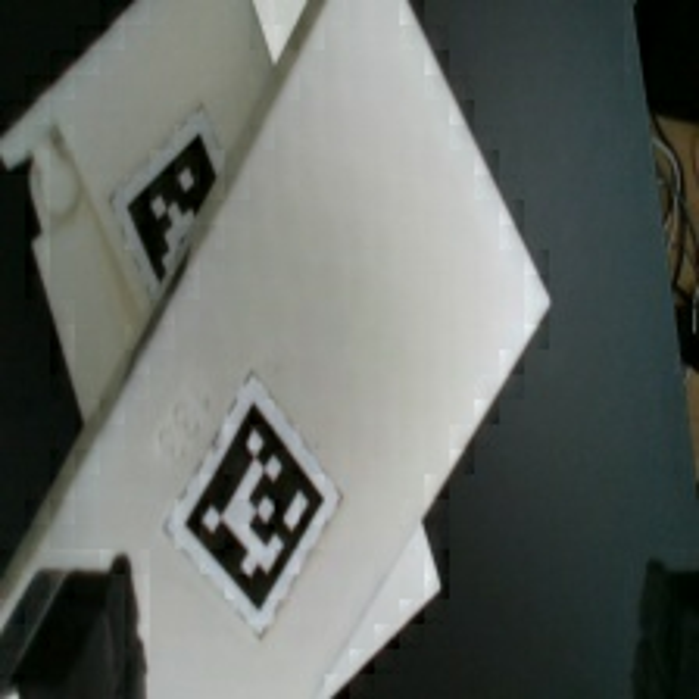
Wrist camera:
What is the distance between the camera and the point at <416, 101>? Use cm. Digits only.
9.0
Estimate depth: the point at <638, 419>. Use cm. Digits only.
32.6
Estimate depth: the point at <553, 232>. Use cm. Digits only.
28.8
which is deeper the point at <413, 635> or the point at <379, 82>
point at <413, 635>
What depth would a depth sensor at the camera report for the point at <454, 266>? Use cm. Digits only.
9.8
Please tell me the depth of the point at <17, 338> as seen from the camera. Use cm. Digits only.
24.3
